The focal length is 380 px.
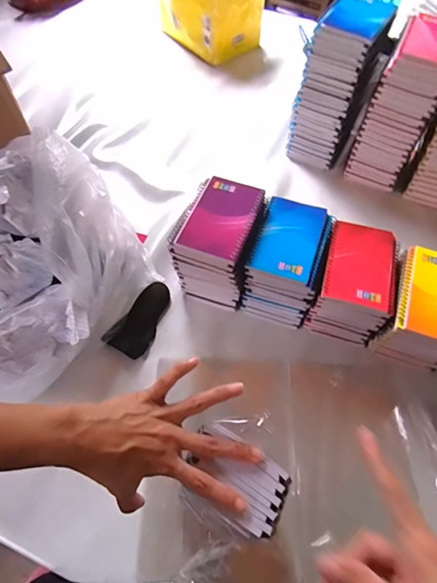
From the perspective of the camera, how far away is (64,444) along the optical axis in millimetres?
299

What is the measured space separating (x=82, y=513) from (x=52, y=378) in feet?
0.520

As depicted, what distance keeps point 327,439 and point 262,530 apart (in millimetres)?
193

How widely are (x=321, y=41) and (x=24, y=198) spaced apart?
48.4 cm

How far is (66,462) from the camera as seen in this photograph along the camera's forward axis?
0.994 ft

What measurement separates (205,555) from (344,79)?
0.683 metres

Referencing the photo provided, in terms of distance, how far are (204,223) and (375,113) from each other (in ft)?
1.168

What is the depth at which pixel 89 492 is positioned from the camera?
0.459 metres

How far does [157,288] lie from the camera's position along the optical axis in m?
0.579

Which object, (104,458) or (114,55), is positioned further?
(114,55)

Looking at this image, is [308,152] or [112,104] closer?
[308,152]

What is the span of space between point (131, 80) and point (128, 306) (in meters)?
0.563

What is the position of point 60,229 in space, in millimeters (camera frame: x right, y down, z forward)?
(-193, -76, 470)

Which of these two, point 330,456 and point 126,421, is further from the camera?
point 330,456

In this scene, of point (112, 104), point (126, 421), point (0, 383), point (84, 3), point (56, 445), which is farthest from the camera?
point (84, 3)

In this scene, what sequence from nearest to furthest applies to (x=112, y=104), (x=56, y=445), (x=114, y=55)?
(x=56, y=445) → (x=112, y=104) → (x=114, y=55)

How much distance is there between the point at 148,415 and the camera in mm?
341

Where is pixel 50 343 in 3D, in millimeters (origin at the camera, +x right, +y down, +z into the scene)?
(-212, 65, 486)

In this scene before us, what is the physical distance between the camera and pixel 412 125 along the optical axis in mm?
601

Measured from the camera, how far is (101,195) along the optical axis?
20.37 inches

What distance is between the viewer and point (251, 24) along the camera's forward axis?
86.8 centimetres

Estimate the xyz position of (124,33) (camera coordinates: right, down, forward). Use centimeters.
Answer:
(-23.0, -62.6, 93.6)

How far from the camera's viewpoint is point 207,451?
344 millimetres
